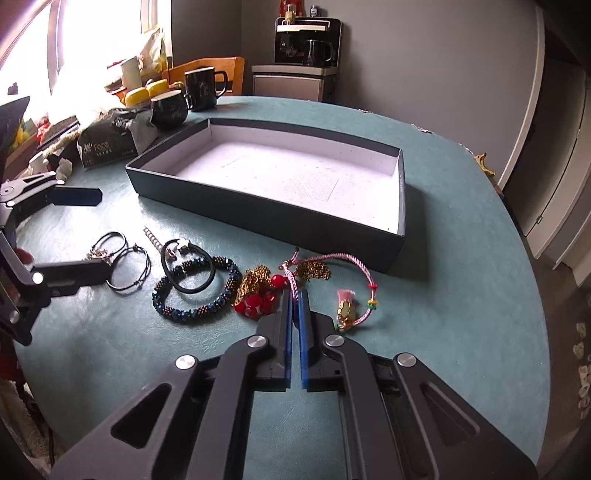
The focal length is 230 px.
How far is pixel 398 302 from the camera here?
152 mm

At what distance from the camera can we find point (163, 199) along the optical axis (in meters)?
0.216

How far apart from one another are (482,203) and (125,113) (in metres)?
0.618

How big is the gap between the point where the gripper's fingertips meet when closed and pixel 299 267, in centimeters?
4.5

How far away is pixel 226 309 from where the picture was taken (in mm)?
145

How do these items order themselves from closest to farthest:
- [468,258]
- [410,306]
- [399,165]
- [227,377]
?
[227,377], [410,306], [468,258], [399,165]

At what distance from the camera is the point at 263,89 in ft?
3.324

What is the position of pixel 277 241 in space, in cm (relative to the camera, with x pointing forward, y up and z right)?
(18.9, 0.1, -1.2)

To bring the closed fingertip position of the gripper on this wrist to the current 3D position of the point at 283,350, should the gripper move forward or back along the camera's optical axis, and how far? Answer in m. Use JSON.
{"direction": "back", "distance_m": 0.052}

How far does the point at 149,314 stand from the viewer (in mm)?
136

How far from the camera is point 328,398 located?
10.7cm

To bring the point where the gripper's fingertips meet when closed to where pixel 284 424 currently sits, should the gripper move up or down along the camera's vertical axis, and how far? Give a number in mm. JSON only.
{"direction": "down", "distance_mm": 64}

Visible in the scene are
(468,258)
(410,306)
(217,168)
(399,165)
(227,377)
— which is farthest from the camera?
(217,168)

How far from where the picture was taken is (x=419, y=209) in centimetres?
22.9

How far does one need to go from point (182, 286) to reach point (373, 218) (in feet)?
0.591

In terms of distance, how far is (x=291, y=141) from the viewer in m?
0.295

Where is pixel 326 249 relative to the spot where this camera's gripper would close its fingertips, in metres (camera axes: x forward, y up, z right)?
(0.046, 0.031, 0.026)

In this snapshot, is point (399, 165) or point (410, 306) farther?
point (399, 165)

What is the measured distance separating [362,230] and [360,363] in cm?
9.9

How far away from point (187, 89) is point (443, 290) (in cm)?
65.2

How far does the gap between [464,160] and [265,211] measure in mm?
477

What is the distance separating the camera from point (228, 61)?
61.8 centimetres

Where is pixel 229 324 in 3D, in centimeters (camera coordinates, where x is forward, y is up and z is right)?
(13.8, -5.4, -4.1)

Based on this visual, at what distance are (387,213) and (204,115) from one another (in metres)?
0.475

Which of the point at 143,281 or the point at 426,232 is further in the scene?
the point at 426,232

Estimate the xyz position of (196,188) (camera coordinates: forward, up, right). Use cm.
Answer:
(18.1, 4.6, -8.2)
